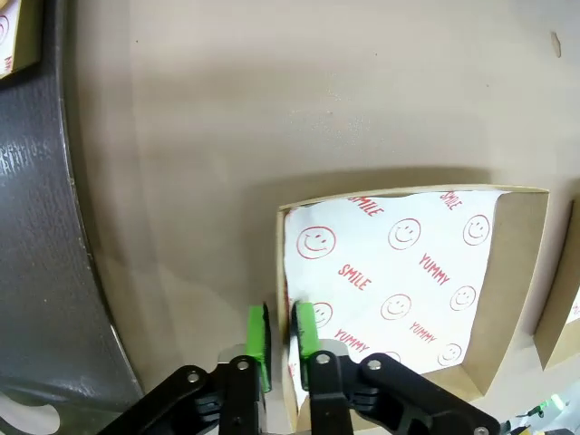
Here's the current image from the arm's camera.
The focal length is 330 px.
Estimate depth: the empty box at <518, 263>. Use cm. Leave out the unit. 14.7
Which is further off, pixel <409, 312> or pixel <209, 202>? pixel <409, 312>
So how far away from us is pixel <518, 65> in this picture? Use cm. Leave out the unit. 13.3
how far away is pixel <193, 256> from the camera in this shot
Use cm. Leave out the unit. 15.1
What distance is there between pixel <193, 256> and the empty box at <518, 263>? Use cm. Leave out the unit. 17.1
